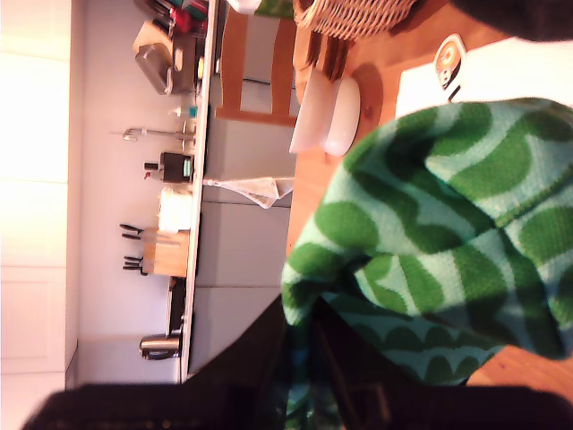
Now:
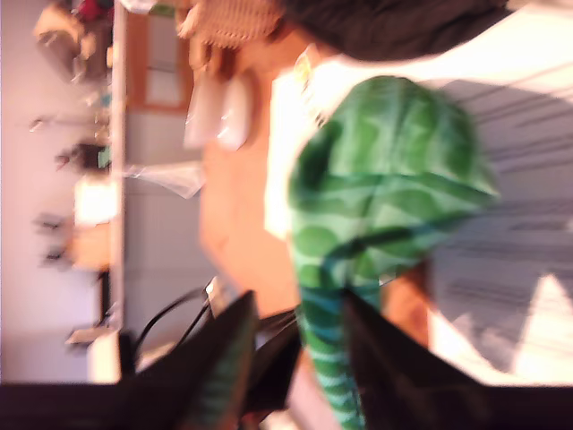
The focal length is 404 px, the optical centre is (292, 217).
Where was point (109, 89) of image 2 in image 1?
[198, 99]
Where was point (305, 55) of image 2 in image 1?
[456, 37]
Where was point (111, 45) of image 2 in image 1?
[203, 56]
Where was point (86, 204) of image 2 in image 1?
[168, 210]
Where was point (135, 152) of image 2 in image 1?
[218, 162]
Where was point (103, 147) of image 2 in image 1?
[188, 156]
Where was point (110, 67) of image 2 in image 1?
[200, 78]
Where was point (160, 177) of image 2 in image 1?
[240, 187]
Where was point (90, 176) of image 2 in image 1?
[175, 184]
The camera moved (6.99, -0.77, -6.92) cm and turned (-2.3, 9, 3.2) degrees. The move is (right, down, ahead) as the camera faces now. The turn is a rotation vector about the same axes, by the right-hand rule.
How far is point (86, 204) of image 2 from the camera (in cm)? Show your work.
In image 1: (168, 210)
Lens distortion: small
With the camera's turn undone = (168, 210) rotated by (2.3, -9, -3.2) degrees = (94, 202)
Shift in x = 94 - 86 = 8 px, too small to triangulate
Estimated depth ≈ 221.3 cm
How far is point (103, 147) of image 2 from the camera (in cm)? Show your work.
In image 1: (188, 156)
Lens distortion: small
With the camera's turn undone = (188, 156) rotated by (2.3, -9, -3.2) degrees = (112, 143)
Shift in x = 112 - 103 = 9 px, too small to triangulate
Estimated depth ≈ 231.2 cm
